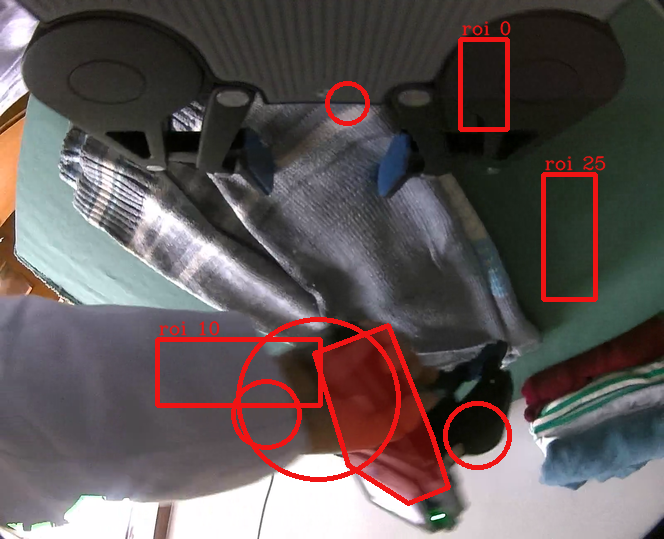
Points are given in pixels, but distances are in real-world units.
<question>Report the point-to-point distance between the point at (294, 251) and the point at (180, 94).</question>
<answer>15 cm</answer>
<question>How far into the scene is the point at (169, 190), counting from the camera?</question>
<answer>17 cm</answer>
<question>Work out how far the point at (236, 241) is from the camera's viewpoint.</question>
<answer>20 cm</answer>
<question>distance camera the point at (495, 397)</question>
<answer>19 cm</answer>
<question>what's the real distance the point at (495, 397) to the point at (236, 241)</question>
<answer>22 cm</answer>
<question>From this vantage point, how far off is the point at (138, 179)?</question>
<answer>16 cm</answer>
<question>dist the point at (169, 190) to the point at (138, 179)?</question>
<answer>2 cm</answer>
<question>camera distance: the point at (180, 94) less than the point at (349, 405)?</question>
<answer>yes</answer>
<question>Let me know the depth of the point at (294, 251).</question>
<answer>20 cm</answer>
